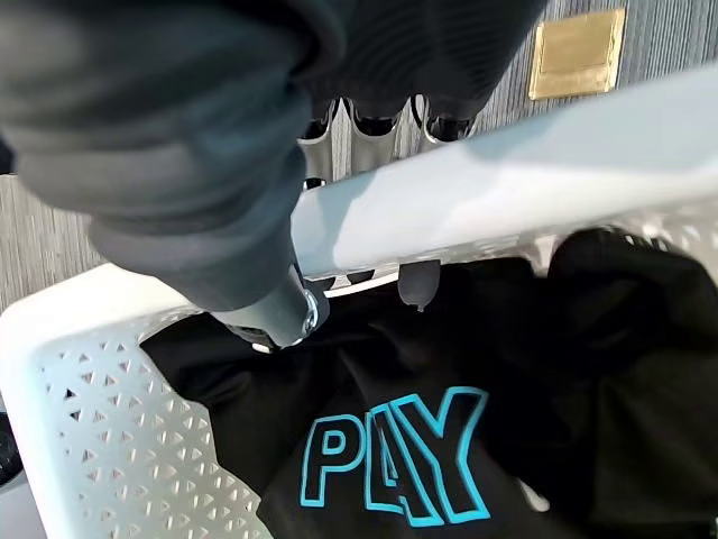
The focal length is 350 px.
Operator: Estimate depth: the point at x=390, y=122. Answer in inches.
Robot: I'd say 4.0 in.
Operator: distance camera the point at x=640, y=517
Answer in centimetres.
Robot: Maybe 11.8 cm.
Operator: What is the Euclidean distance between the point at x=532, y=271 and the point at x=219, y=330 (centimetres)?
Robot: They're about 15.3 cm apart.
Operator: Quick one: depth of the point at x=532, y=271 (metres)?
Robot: Roughly 0.157 m.
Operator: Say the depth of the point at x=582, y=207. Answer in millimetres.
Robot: Looks like 71 mm.
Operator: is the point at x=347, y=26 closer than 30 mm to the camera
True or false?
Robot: False.
